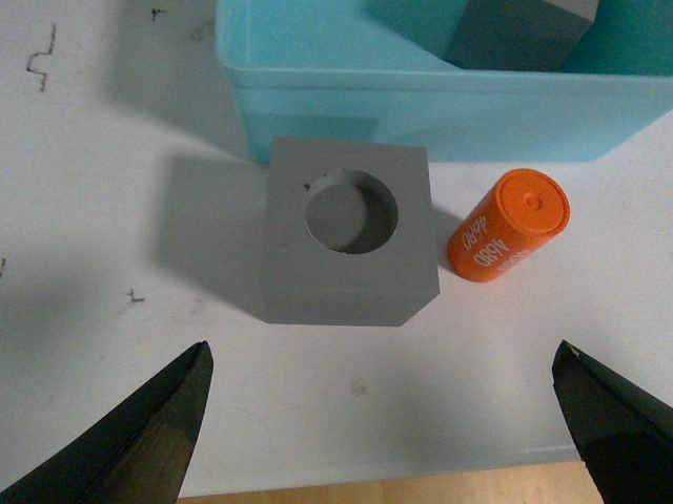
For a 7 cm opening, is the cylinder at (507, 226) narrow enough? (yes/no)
yes

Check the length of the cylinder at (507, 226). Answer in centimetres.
I'd put the cylinder at (507, 226) at 8.5 cm.

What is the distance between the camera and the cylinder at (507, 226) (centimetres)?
23.2 cm or so.

